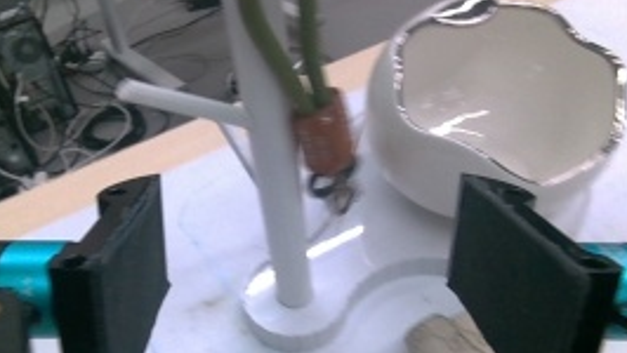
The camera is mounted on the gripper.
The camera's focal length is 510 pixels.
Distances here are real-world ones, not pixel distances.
The spot at [81, 90] and the spot at [312, 137] are 171 centimetres apart.
The estimated depth of the brown tag at [321, 135] from the camera is 19 centimetres.
The distance from the camera to the spot at [74, 130] is 151 centimetres.
